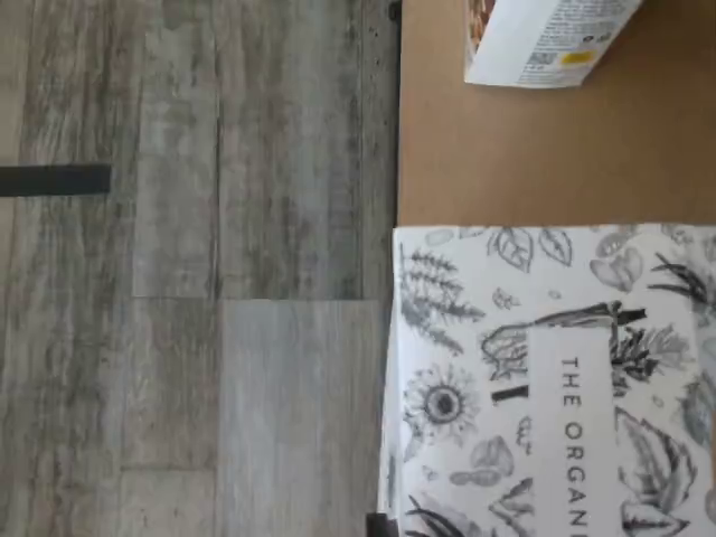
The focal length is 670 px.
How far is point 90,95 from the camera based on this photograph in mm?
413

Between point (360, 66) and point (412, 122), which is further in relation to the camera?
point (360, 66)

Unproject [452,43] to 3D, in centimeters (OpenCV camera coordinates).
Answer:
(4.3, -12.0, 34.2)

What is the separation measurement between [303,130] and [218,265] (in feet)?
0.32

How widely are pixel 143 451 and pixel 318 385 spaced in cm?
10.4

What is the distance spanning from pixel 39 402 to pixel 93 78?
0.20m

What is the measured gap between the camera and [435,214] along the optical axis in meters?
0.33

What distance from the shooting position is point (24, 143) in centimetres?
40.9

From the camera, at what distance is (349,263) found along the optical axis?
40.1 centimetres

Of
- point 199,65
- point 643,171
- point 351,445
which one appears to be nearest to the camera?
point 643,171

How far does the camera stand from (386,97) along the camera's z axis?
0.41m

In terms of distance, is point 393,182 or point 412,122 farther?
point 393,182

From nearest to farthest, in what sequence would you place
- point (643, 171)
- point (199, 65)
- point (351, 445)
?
point (643, 171)
point (351, 445)
point (199, 65)

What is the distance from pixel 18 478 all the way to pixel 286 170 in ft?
0.76

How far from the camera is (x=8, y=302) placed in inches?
15.57

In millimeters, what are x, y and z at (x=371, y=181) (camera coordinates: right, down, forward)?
(3, -60, 408)

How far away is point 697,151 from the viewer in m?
0.33

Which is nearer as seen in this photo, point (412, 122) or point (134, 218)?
point (412, 122)

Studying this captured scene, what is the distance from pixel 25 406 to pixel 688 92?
1.292 feet

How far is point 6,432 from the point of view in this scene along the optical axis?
1.262 feet

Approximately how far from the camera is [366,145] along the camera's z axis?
411 mm

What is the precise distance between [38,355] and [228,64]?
8.11 inches

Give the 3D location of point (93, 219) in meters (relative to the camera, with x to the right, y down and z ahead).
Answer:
(-0.163, -0.036, 0.402)
